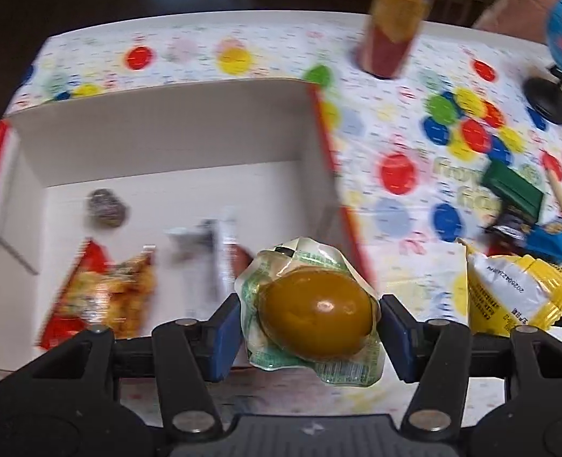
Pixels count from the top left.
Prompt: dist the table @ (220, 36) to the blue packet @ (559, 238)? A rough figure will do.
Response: 49 centimetres

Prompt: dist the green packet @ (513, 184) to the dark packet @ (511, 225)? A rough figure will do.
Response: 8 centimetres

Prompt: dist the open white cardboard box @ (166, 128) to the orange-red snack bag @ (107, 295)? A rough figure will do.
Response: 16 centimetres

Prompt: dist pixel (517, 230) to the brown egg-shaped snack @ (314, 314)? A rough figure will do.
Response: 32 centimetres

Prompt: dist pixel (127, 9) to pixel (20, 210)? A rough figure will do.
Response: 181 centimetres

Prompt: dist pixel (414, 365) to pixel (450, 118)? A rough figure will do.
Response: 44 centimetres

